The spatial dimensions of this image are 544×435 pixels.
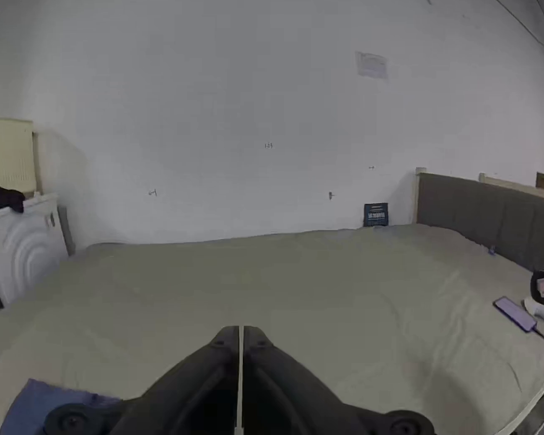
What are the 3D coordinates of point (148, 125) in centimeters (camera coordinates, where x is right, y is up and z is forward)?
(-63.8, 50.0, 109.1)

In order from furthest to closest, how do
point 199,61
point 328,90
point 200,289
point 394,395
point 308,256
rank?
point 328,90 > point 199,61 > point 308,256 > point 200,289 > point 394,395

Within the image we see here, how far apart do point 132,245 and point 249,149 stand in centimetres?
80.0

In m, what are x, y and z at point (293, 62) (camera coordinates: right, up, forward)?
(0.136, 0.850, 1.134)

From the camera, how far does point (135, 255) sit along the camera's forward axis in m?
0.952

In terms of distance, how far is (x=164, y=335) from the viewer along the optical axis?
463 mm

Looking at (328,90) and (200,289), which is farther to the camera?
(328,90)

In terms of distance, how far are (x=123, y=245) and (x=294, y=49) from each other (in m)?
1.425

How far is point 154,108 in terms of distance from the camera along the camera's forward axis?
107.5 cm

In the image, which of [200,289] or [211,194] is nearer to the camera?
[200,289]

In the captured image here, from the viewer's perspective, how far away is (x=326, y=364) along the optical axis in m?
0.401

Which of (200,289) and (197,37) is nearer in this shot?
(200,289)

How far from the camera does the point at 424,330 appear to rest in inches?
17.99

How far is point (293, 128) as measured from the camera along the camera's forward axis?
121.5cm

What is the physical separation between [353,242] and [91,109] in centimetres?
157.4

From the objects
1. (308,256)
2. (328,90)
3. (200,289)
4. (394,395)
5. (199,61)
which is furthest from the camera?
(328,90)

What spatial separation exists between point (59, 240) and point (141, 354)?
1.086 meters

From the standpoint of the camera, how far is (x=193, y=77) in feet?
3.518

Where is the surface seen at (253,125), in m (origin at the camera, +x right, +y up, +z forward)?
(-0.087, 0.479, 1.181)

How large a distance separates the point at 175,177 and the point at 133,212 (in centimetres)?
31.6

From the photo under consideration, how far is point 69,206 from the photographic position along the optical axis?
1095mm

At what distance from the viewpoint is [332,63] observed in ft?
3.815

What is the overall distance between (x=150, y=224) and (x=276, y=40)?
4.106ft
